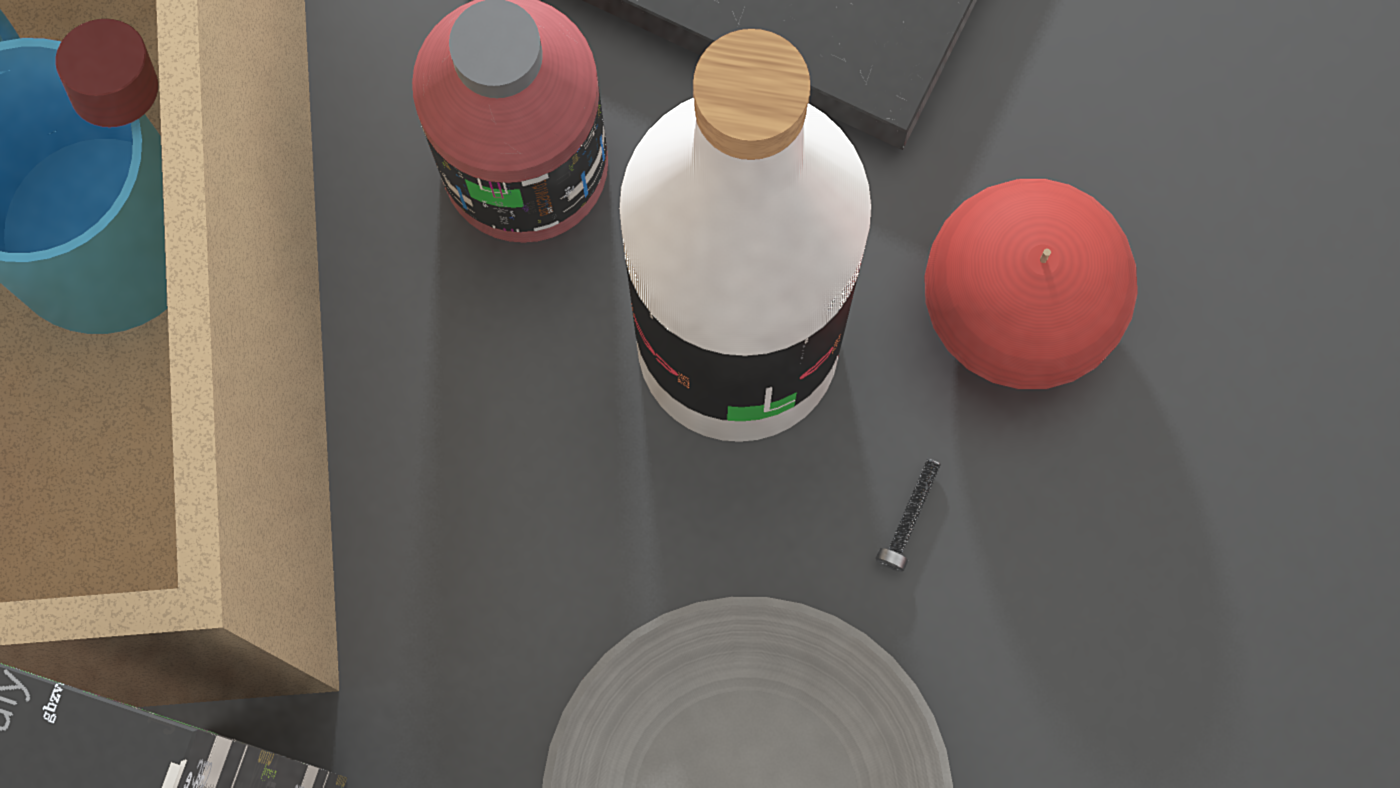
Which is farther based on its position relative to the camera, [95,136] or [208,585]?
[95,136]

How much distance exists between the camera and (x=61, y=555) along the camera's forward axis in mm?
907

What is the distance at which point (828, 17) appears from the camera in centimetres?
92.7

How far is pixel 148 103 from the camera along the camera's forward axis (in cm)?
82.1

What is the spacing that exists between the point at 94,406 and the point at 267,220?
0.469 feet

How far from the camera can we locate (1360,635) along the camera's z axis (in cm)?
90.3

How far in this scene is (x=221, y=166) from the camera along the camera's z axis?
2.428ft

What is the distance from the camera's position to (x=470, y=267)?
93.2 centimetres

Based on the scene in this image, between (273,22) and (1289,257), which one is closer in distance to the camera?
(273,22)

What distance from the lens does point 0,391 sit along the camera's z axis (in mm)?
920

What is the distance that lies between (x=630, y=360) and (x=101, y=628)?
289mm

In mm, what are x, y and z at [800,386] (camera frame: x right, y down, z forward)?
(35, -3, 848)

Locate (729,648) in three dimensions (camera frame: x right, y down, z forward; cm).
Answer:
(1.1, 9.2, 88.9)

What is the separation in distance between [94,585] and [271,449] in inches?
5.97

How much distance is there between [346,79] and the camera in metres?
0.947

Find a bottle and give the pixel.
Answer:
(743,243)

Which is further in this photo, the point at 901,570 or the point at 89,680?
the point at 901,570

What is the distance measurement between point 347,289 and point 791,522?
0.190 meters
